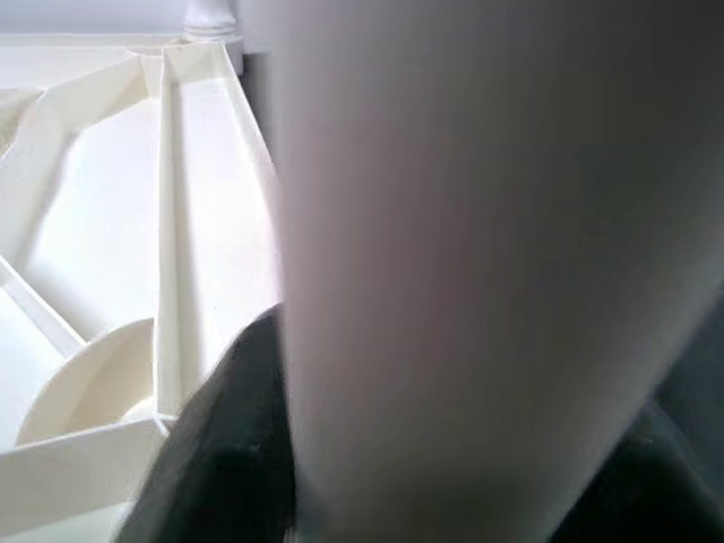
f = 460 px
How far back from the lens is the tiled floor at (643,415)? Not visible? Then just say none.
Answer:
none
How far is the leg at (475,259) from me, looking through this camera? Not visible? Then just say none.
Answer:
Around 5.2 centimetres.
